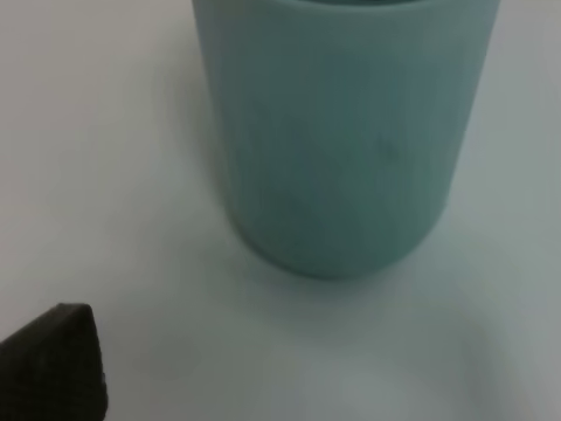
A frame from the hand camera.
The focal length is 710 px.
Prompt: I need the distance from the fingertips to the teal cup seen at 346,92. No need to be exact. Use a full sentence.
Response: Measured from the fingertips, the teal cup seen at 346,92 is 56 millimetres away.

